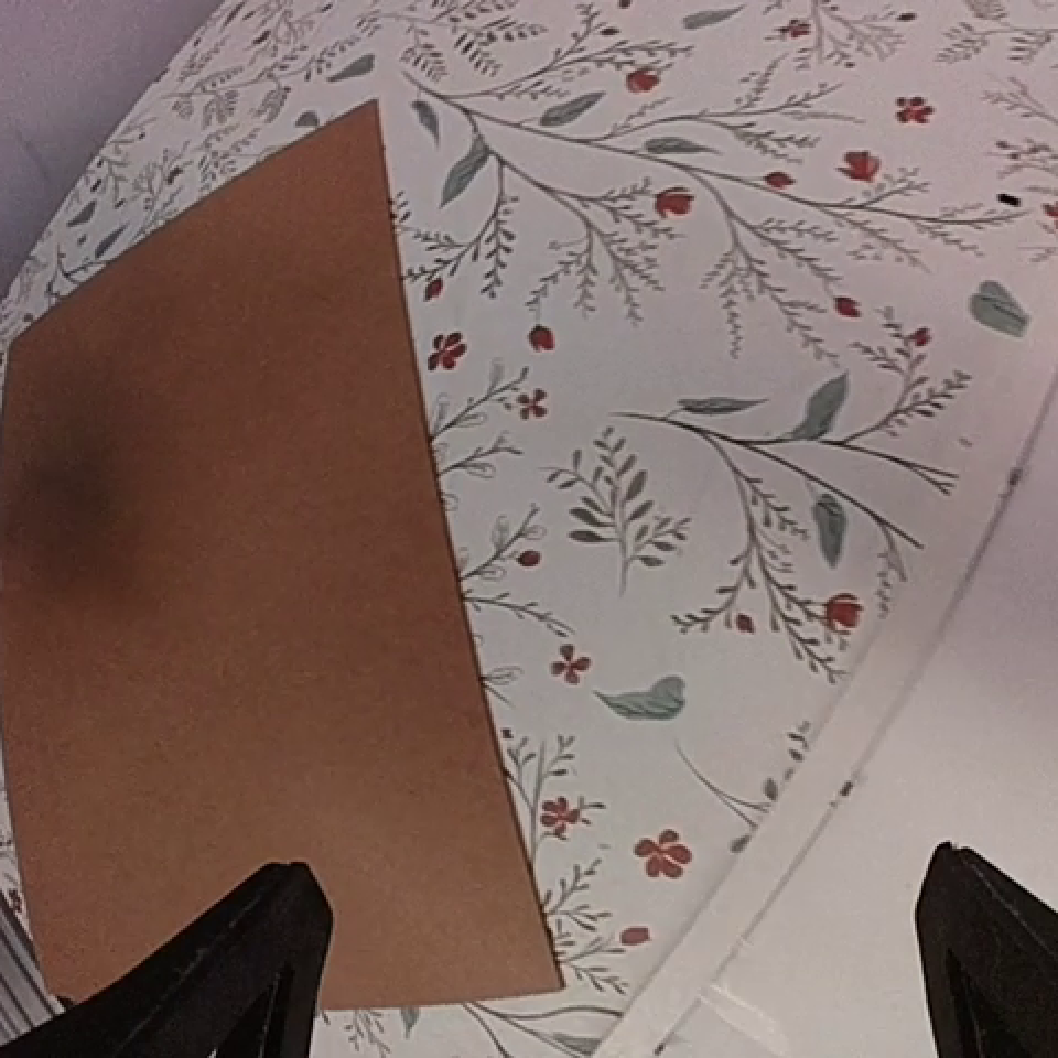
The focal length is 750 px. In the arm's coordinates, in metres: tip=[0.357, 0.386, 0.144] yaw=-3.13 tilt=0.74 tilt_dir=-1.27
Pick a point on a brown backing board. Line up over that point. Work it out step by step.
Brown backing board: pixel (239, 684)
Where the gripper would land: (727, 802)
Offset right in the image ≈ -0.190 m
Offset up in the image ≈ 0.039 m
Image right, in the arm's axes = (cos(yaw), sin(yaw)) = (cos(-3.13), sin(-3.13)) = (-1.000, -0.012)
Image up, in the arm's axes = (-sin(yaw), cos(yaw)) = (0.012, -1.000)
Move = offset right × image right + offset up × image up = -0.190 × (-1.000, -0.012) + 0.039 × (0.012, -1.000) = (0.190, -0.037) m
Goal = tip + move = (0.357, 0.386) + (0.190, -0.037) = (0.547, 0.349) m
Length of the move = √(0.190² + (-0.037)²) = 0.194 m
Lined up before moving (within 0.02 m)? 0.194 ≥ 0.02, so no
